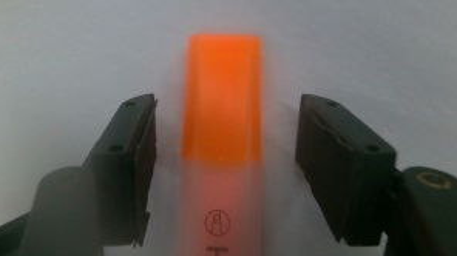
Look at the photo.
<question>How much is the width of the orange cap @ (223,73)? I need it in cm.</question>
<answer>2.3 centimeters</answer>
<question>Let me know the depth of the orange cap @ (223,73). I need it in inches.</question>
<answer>4.1 inches</answer>
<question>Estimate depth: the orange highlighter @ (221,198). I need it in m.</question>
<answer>0.096 meters</answer>
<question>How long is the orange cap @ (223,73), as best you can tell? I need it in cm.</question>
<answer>4.0 centimeters</answer>
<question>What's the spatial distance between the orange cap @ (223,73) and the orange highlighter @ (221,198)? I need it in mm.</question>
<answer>37 millimeters</answer>
